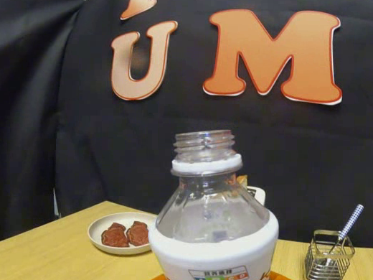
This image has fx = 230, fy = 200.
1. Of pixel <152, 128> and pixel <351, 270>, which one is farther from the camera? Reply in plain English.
Pixel <152, 128> is further away.
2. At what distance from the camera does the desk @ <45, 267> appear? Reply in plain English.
Roughly 14.1in from the viewpoint.
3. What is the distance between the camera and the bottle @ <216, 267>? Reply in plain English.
About 2.9in from the camera.
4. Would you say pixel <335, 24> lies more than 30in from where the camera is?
no
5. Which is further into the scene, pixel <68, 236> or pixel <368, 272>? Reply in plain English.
My answer is pixel <68, 236>.
